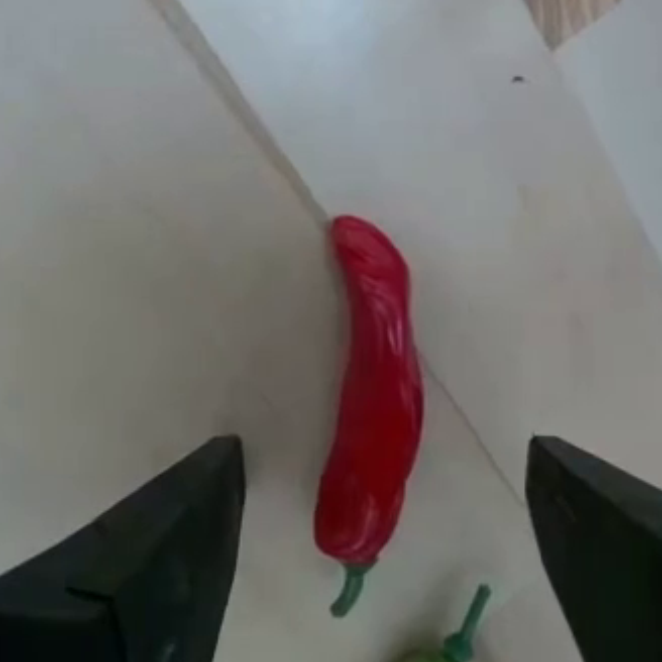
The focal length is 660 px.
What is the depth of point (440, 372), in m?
0.11
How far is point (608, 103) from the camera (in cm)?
10.5
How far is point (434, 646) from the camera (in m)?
0.12
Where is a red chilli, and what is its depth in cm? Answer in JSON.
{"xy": [380, 412], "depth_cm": 9.9}
